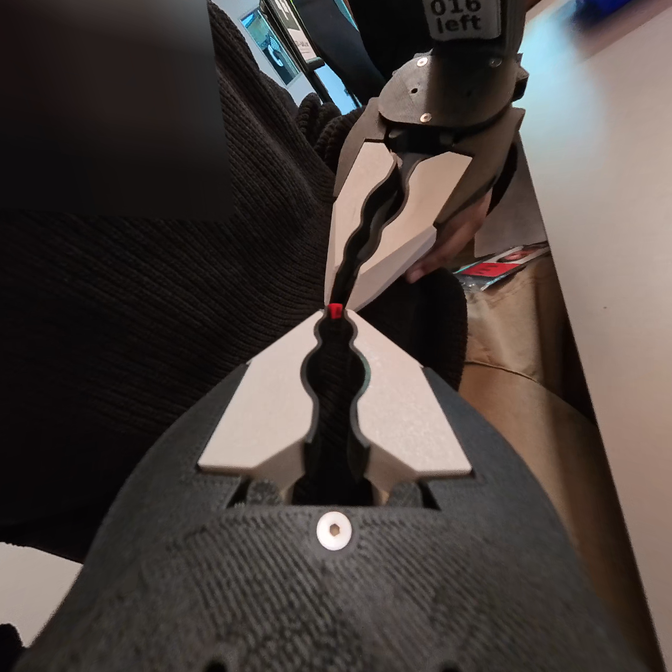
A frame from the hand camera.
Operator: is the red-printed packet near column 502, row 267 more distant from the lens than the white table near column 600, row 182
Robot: yes
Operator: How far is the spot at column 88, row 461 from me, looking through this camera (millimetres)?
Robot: 148 mm
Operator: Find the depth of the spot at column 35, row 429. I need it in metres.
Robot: 0.133 m
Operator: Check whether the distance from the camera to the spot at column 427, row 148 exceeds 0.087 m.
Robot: yes
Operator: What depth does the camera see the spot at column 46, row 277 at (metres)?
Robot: 0.127 m
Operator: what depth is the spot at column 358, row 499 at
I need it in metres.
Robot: 0.189 m
